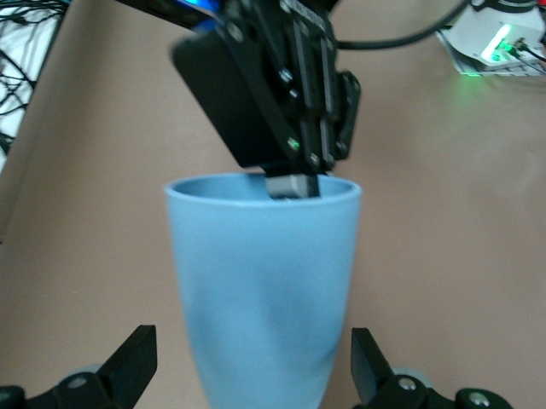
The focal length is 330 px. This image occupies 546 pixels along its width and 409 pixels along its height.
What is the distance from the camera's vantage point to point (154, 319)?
44.8 centimetres

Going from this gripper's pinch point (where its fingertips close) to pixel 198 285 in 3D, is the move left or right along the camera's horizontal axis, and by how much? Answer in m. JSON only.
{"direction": "left", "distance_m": 0.034}

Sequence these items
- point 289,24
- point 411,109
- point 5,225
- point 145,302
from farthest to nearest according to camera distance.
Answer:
point 411,109
point 5,225
point 145,302
point 289,24

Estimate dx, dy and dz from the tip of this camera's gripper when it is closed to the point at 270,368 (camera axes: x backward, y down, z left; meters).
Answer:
(-0.031, 0.033, -0.007)

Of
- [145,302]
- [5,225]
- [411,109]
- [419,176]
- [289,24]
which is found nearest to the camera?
[289,24]

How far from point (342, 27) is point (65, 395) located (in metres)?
0.93

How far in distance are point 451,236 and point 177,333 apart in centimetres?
44.8

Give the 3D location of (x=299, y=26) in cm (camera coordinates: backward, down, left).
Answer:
(-18.4, -10.1, -1.4)

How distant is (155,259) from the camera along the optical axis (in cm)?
49.1

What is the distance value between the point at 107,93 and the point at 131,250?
35.5cm

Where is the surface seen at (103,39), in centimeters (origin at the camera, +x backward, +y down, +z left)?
(-74.5, -38.4, 39.1)

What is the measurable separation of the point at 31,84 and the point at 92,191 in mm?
283

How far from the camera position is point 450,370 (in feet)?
1.43

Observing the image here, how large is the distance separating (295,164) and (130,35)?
2.532ft

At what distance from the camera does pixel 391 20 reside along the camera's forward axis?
865 millimetres

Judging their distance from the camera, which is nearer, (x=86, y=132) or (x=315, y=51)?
(x=315, y=51)

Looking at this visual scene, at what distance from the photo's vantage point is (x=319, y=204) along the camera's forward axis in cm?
17.6

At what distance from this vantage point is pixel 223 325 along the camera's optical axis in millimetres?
191

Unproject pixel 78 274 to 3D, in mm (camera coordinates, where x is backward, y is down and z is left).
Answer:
(-471, 96, 284)

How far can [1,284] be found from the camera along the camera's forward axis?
457mm

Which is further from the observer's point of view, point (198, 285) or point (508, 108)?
point (508, 108)

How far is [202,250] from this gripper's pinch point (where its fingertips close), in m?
0.05

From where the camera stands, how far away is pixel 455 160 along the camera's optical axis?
0.62 metres

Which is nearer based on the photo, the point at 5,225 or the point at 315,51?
the point at 315,51

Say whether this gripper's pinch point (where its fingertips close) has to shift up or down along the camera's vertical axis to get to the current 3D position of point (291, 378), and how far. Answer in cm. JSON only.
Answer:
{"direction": "down", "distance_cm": 4.1}

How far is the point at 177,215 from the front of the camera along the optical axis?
186 mm

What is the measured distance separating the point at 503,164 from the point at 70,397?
738 mm
